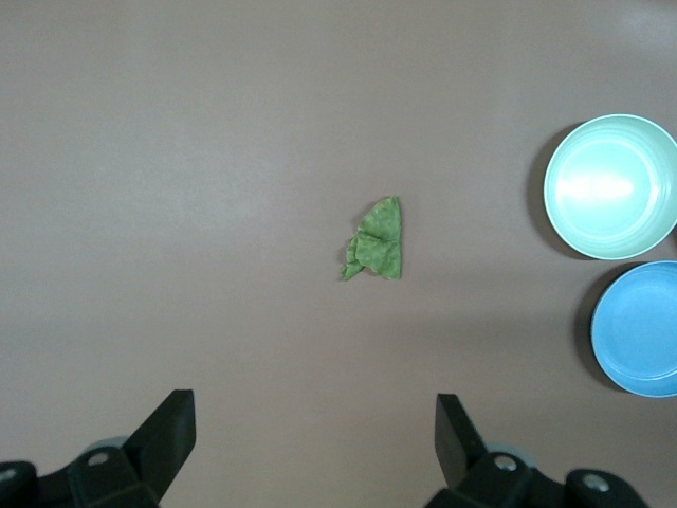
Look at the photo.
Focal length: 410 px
Operator: Looking at this photo, what's the depth of point 438,451? Reply in plain English.
Robot: Approximately 5.6 inches.
Operator: I need to know if point 414,386 is closer than 10 inches to the camera.
Robot: no
Operator: Next, the distance between point 35,481 and point 414,386. Reply in plain English.
Robot: Approximately 21.8 inches.
Operator: Please tell me the depth of point 35,481 as seen from the camera. Reply in plain English.
Robot: About 4.1 inches.
Operator: Give me the depth of point 60,232. Reply in plain English.
Robot: Roughly 23.2 inches.
